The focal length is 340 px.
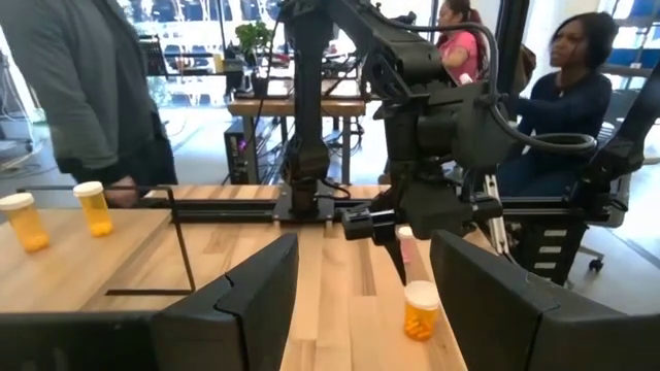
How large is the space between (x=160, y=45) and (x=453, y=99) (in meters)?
4.315

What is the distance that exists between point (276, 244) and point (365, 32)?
0.361 metres

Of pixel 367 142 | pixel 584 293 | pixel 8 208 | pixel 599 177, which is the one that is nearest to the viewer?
pixel 8 208

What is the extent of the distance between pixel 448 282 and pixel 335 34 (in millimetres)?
531

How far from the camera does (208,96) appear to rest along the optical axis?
421.5 cm

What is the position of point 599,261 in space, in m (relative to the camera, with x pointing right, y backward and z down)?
(1.541, -1.911, 0.417)

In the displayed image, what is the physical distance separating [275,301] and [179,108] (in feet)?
15.527

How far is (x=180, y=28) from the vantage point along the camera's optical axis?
148.62 inches

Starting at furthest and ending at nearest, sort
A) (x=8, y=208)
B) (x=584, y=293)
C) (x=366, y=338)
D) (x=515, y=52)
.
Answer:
(x=584, y=293) > (x=515, y=52) > (x=366, y=338) > (x=8, y=208)

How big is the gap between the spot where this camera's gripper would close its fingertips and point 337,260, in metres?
0.495

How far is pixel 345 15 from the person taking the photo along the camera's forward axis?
0.418 m

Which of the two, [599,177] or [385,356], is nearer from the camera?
[385,356]

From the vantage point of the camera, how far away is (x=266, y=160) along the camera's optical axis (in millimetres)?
2910

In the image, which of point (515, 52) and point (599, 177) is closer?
point (515, 52)

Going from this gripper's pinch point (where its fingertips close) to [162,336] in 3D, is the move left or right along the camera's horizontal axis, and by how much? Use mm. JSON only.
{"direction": "left", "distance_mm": 30}

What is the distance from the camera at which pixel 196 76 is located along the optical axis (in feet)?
12.749

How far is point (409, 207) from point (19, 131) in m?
4.836

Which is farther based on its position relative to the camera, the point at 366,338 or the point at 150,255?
the point at 150,255

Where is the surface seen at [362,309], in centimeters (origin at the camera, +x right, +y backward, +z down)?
(4.3, -48.8, 17.7)

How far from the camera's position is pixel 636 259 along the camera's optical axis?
1.989 metres

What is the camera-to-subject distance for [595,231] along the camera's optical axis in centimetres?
227.8

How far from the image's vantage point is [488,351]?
0.243ft

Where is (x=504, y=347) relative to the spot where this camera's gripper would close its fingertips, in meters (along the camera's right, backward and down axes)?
(0.025, 0.042, 0.014)

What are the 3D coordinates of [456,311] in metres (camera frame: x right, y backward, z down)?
(0.033, -0.088, 0.033)

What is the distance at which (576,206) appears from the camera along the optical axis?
720 millimetres

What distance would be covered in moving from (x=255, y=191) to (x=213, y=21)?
369.2 cm

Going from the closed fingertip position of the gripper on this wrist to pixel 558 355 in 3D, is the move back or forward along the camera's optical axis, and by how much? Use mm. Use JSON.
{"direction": "back", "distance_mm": 56}
